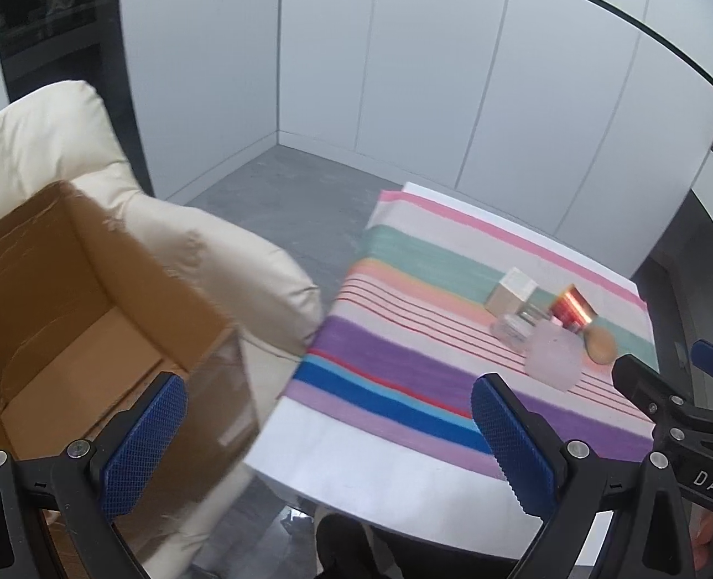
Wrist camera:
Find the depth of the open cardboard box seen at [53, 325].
31.2cm
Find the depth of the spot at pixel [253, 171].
139.1cm
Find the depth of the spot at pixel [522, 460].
7.3cm
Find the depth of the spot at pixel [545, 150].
104.0cm
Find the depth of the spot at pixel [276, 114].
144.9cm
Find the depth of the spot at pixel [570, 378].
35.4cm
